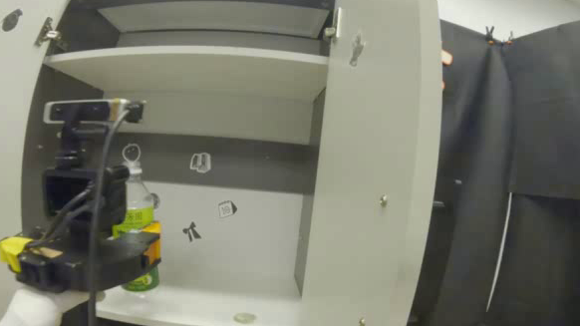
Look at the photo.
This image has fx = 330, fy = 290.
| the coaster near [244, 317] or the spot at pixel [463, 15] farther away | spot at pixel [463, 15] |
| the shelf near [199, 310] or the spot at pixel [395, 226] farther away | shelf near [199, 310] |
| the spot at pixel [347, 85] or the spot at pixel [155, 181] farther away | spot at pixel [155, 181] |
| the spot at pixel [30, 214] or the spot at pixel [239, 113] farther away | spot at pixel [239, 113] |
| distance from camera to the spot at pixel [377, 220] (cm) | 21 |
